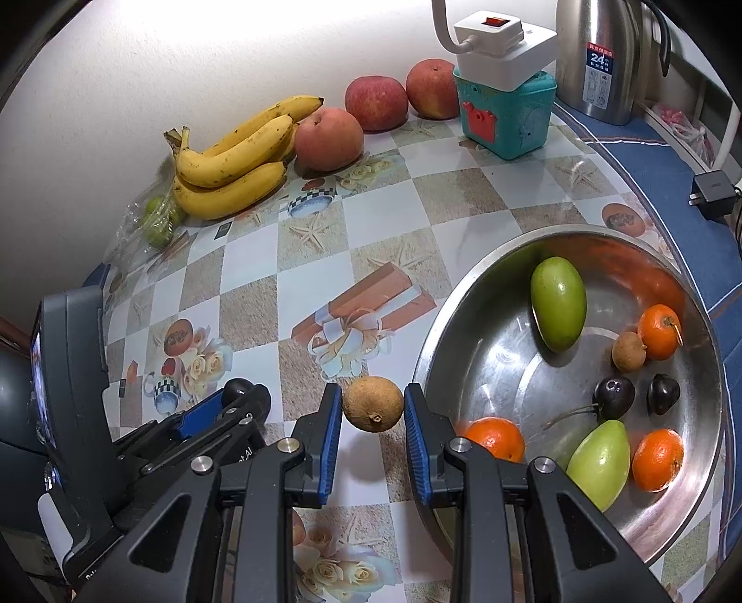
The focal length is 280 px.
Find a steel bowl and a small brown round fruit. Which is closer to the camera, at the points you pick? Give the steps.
Steel bowl: pixel (485, 361), depth ≈ 16.1 cm
Small brown round fruit: pixel (372, 400), depth ≈ 11.5 cm
Comparison: 11.5 < 16.1
Answer: small brown round fruit
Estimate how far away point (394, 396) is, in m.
0.118
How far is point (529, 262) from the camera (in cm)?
15.4
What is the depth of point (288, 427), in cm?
18.2
